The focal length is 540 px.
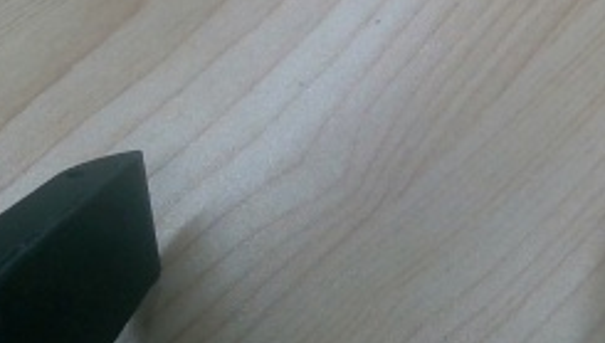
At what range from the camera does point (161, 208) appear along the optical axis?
0.352 feet

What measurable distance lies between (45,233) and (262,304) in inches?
1.66

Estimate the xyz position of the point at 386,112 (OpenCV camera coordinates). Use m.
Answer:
(0.018, -0.012, 0.110)

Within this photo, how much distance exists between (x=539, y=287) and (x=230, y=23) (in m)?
0.086

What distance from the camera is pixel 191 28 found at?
125mm

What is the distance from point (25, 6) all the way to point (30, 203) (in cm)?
7.9

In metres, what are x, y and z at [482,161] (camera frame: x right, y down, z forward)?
(0.036, -0.002, 0.103)

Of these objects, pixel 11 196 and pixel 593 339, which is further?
pixel 11 196

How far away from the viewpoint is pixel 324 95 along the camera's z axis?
0.372ft

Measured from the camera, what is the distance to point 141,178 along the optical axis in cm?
8.5

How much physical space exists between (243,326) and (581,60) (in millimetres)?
89

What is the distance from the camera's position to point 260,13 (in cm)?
12.4

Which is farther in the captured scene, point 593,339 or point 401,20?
point 401,20

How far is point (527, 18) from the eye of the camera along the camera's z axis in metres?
0.116

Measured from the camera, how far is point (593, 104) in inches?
4.16

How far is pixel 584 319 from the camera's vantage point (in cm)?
8.9

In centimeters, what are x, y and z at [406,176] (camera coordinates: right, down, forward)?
(2.1, 0.1, 10.4)

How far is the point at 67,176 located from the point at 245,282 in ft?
0.116

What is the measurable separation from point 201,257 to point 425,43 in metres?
0.066

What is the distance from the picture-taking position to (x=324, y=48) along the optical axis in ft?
0.389
